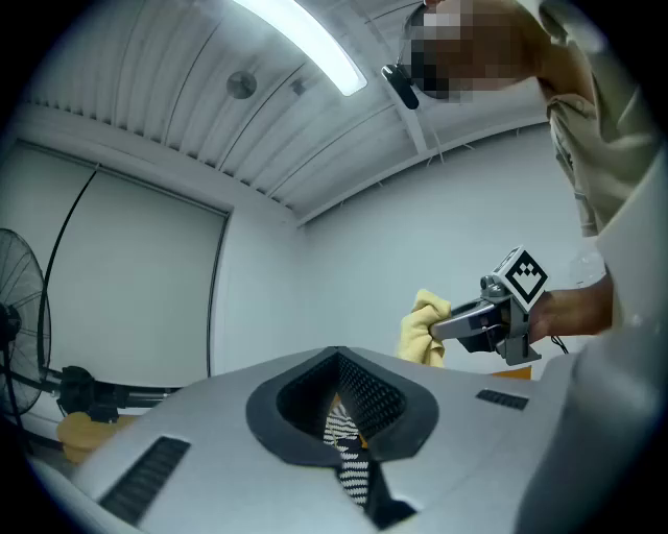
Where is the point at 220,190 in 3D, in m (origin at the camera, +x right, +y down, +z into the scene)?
(-1.357, -0.917, 1.529)

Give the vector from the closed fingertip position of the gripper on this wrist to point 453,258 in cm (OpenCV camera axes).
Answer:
(104.4, -13.0, 108.4)

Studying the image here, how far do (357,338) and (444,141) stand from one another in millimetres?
2372

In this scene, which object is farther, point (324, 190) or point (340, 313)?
point (324, 190)

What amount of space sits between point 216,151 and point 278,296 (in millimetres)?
1931

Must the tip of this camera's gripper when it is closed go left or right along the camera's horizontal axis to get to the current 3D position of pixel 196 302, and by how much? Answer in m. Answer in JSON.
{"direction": "left", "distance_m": 1.409}

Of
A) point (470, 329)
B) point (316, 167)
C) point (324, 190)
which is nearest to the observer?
point (470, 329)

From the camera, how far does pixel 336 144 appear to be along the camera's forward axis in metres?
1.478

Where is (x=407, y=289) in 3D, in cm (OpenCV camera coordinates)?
(68.3, 21.2, 138.0)

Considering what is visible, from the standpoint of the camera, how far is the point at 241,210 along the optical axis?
1726 millimetres

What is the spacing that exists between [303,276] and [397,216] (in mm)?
1448

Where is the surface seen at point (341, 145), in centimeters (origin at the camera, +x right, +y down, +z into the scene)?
(8.3, -135.2, 149.0)

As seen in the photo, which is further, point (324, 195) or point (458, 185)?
point (324, 195)

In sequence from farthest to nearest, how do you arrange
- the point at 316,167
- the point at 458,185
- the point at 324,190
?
1. the point at 324,190
2. the point at 316,167
3. the point at 458,185

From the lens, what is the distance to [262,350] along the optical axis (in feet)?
5.055

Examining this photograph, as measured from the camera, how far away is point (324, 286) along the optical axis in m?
1.949

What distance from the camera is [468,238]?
114.3cm

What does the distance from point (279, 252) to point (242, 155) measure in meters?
1.306

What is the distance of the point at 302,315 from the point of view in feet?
6.754

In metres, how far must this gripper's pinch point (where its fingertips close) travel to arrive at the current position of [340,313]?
1.691

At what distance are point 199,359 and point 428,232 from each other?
101.82 inches

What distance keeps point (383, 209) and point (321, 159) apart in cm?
94.6

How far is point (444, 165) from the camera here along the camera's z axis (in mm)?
1377

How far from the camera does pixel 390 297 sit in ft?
4.768

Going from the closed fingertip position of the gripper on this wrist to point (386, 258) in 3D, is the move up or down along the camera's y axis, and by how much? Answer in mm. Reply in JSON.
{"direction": "up", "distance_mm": 143}

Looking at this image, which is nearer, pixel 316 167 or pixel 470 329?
pixel 470 329

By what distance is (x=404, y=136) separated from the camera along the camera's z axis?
4.468 feet
